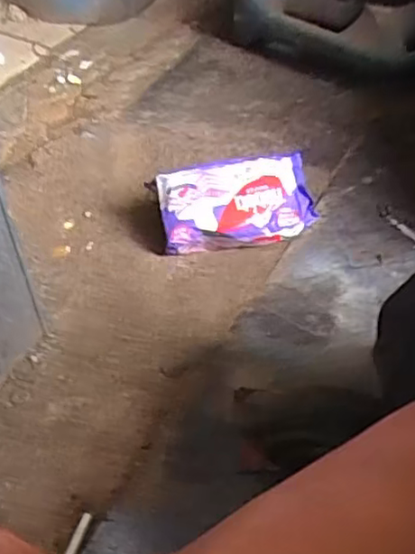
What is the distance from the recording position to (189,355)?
60.0 cm

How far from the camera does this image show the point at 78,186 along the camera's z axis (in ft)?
2.48

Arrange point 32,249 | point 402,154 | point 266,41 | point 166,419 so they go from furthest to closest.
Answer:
point 266,41 > point 402,154 > point 32,249 > point 166,419

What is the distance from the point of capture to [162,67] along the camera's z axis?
3.032 feet

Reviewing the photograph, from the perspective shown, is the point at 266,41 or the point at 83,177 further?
the point at 266,41

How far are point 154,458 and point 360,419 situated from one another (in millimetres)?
189

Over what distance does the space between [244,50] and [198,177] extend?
35.8 centimetres

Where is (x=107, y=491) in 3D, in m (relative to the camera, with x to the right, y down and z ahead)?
(-0.082, 0.177, 0.508)

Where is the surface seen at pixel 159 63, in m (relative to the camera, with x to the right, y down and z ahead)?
(-0.071, -0.302, 0.931)

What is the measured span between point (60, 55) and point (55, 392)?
58.1cm

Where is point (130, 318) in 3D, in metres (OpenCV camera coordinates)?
(-0.077, 0.043, 0.628)

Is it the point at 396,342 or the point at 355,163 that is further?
the point at 355,163

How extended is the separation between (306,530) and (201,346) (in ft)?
1.04

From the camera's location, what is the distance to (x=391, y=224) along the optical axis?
0.71m

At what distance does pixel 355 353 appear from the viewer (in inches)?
23.48

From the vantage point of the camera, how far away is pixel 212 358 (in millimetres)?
598

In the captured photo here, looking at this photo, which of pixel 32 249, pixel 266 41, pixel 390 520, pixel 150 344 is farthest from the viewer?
pixel 266 41

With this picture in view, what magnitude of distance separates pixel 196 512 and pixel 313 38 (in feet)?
2.10

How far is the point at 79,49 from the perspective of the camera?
0.95m

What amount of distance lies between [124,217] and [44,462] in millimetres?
303

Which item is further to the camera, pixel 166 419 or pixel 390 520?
pixel 166 419

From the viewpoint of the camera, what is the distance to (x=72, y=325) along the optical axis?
620mm

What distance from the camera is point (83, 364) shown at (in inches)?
23.22
